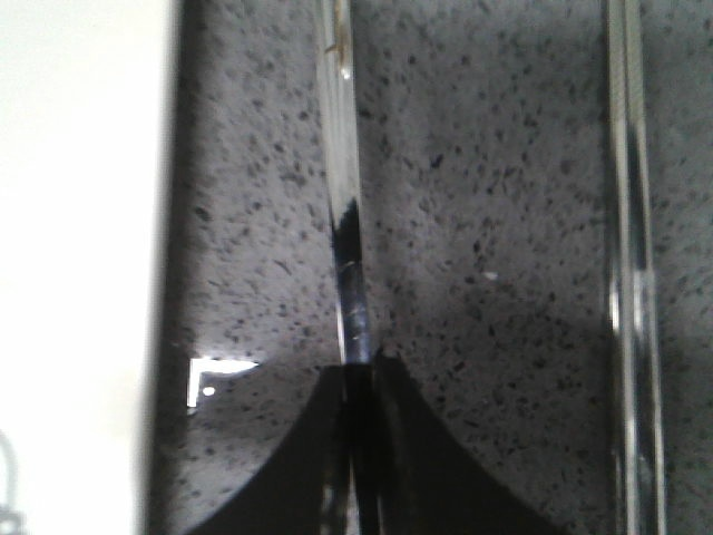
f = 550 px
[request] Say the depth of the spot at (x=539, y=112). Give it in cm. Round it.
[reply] 14 centimeters
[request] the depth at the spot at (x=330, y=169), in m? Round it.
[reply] 0.14 meters
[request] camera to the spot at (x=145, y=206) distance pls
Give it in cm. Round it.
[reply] 14 centimeters
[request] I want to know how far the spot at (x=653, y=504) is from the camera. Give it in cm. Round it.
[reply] 14 centimeters
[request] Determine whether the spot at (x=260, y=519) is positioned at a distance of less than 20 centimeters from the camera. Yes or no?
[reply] Yes
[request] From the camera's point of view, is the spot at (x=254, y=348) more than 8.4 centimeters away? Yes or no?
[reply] Yes
